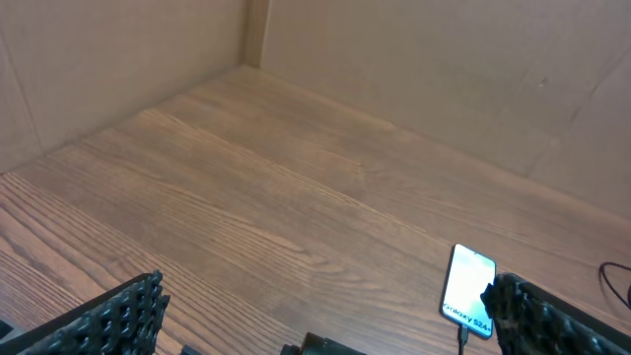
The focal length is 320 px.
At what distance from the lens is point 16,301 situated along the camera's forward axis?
360 mm

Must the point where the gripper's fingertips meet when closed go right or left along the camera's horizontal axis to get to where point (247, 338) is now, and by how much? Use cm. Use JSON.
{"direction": "left", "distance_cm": 8.1}

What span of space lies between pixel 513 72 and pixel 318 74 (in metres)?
0.485

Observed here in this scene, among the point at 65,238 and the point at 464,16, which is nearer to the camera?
the point at 65,238

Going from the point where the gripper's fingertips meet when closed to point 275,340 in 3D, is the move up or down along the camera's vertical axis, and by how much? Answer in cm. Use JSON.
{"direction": "down", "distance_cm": 16.4}

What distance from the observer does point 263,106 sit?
812 mm

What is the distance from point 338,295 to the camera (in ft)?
1.491

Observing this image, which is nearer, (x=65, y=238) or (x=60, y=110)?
(x=65, y=238)

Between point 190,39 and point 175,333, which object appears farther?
point 190,39

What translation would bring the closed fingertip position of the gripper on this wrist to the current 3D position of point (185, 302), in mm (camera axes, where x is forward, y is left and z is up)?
(304, 163, -122)

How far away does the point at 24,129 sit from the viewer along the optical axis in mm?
500

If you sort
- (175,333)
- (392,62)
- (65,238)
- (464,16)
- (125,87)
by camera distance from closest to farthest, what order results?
(175,333) < (65,238) < (125,87) < (464,16) < (392,62)

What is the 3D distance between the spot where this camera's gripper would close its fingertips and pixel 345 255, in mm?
428

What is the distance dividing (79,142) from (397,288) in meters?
0.604

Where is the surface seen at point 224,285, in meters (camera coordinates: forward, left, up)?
(0.427, 0.123, -0.143)

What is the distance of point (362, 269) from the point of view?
49.8 cm

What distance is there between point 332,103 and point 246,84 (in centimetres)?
24.5

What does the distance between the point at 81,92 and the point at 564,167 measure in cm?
107.4

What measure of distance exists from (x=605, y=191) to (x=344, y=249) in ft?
2.405

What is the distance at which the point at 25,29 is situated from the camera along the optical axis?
1.481ft

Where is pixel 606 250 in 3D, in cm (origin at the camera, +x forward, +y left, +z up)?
(67.3, -61.6, -15.4)

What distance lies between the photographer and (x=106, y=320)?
6.8 cm

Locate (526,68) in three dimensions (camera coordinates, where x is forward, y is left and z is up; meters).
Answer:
(0.727, -0.482, 0.251)

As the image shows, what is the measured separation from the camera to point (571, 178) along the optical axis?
2.640ft

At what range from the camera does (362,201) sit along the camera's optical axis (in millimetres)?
618

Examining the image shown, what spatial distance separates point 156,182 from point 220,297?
0.241 metres

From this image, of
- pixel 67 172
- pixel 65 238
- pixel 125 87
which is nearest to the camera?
pixel 65 238
